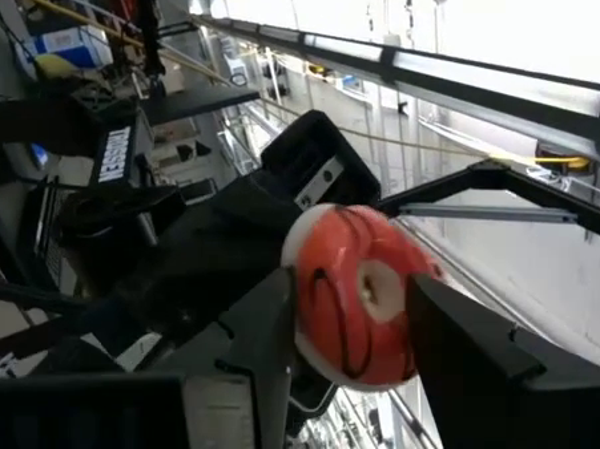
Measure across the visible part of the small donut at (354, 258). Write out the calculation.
True size ≈ 4.3 cm
Edges: (331, 380), (374, 210)
Size in pixels = √((374 − 331)² + (380 − 210)²) = 175 px
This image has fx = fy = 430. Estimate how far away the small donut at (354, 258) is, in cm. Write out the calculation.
Distance from the camera = focal length × true size ÷ size in pixels = 430 × 4.3 ÷ 175 = 10.6 cm
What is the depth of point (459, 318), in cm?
8.0
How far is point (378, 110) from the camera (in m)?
3.500
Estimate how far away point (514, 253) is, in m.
2.674
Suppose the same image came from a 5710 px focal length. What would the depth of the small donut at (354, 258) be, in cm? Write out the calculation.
Distance from the camera = focal length × true size ÷ size in pixels = 5710 × 4.3 ÷ 175 = 140.3 cm
